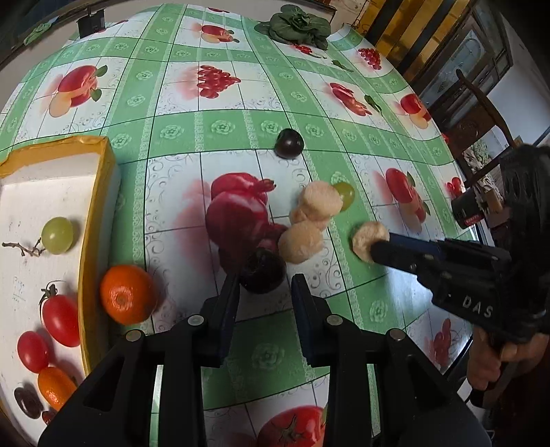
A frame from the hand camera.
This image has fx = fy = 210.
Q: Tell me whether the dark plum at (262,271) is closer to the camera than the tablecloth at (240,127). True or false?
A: true
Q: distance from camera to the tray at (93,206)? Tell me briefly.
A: 3.5 inches from the camera.
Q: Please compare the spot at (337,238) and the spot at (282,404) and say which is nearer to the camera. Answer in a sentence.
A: The spot at (282,404) is closest.
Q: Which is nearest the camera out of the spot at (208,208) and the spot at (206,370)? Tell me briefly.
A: the spot at (206,370)
